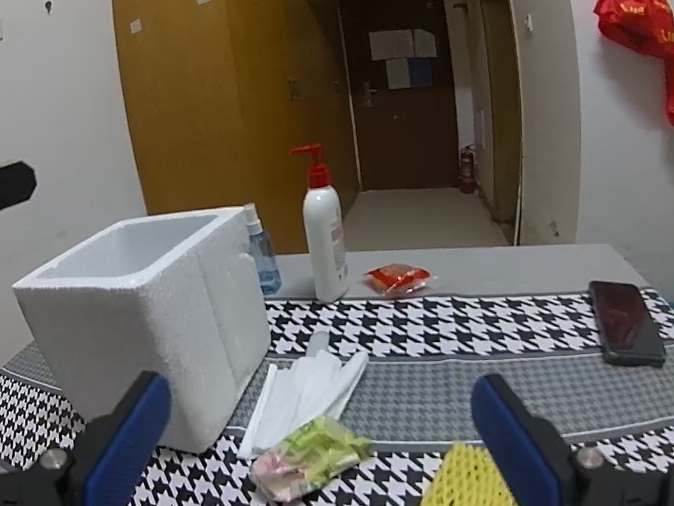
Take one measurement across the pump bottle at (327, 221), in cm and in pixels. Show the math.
True size ≈ 5.1 cm
Edges: (304, 225), (343, 219)
Size in pixels = √((343 - 304)² + (225 - 219)²) = 39 px
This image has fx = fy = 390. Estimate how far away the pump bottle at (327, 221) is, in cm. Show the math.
Depth = focal length · true size / size in pixels = 390 · 5.1 / 39 = 51.0 cm
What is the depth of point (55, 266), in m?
0.31
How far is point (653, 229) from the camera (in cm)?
110.8
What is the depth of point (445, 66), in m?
3.31
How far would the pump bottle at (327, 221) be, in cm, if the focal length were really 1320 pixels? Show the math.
Depth = focal length · true size / size in pixels = 1320 · 5.1 / 39 = 172.6 cm
